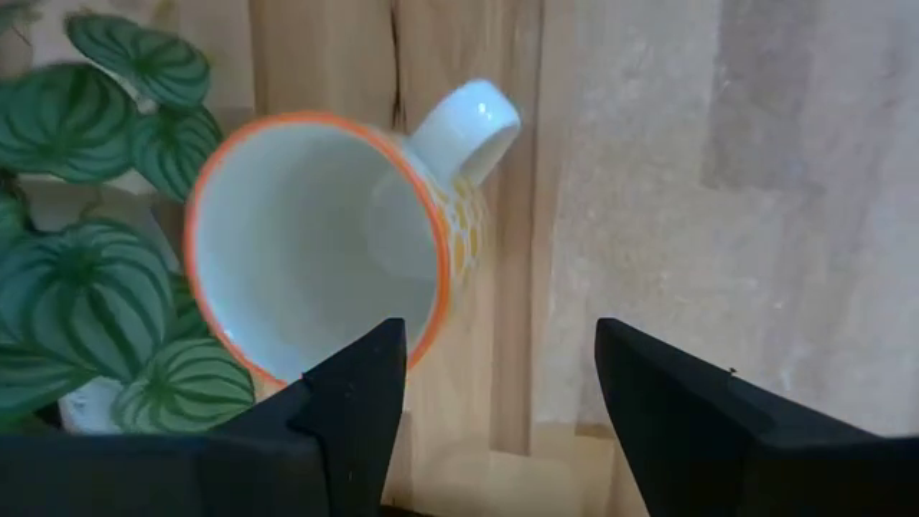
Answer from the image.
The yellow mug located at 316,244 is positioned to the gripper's left.
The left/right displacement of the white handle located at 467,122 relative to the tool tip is 1 cm left.
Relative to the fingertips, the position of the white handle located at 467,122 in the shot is higher.
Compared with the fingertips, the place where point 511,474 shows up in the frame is lower.
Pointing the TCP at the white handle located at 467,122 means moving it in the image up.
